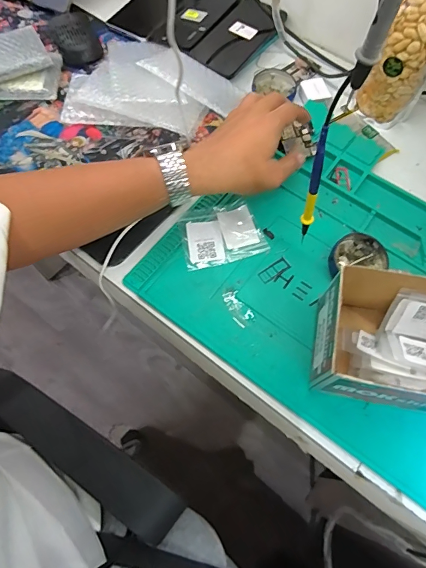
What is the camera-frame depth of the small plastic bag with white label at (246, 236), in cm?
46.7
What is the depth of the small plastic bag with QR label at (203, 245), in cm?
45.5
